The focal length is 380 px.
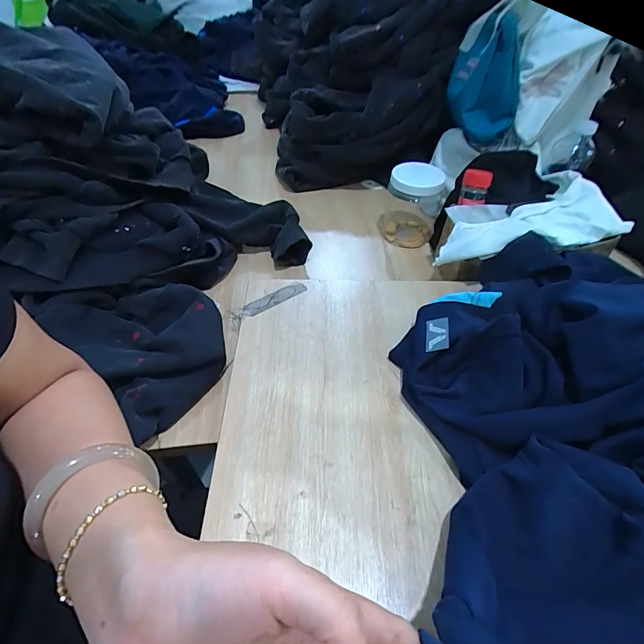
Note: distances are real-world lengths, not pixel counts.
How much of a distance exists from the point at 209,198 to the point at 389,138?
0.38 m

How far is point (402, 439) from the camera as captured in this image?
40.2 cm

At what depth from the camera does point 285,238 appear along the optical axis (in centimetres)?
64.0

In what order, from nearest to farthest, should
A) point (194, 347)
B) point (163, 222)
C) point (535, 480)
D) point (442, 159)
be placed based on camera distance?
point (535, 480) < point (194, 347) < point (163, 222) < point (442, 159)

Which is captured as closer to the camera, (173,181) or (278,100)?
(173,181)

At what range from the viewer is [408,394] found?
1.381 ft

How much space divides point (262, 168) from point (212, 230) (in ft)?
1.09

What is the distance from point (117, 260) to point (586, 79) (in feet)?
2.51

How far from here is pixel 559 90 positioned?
23.72 inches

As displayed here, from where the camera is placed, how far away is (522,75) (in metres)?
0.58

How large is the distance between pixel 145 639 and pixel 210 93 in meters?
1.19

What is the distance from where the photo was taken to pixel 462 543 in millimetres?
312

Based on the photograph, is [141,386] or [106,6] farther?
[106,6]

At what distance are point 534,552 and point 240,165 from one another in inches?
34.87

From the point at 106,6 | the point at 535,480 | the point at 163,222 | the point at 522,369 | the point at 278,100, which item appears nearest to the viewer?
the point at 535,480

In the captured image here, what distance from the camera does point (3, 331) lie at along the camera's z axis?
0.806ft

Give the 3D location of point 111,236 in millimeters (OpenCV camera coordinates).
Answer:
(-290, -119, 523)

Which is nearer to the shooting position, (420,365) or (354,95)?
(420,365)

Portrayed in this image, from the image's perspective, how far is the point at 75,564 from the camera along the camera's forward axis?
0.18 m

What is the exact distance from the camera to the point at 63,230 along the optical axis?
47.1 cm

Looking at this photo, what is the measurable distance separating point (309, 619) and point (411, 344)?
0.34m

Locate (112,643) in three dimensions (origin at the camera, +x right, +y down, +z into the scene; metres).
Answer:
(-0.083, 0.128, 0.153)

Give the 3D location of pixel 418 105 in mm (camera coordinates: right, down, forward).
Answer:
(188, -423, 727)
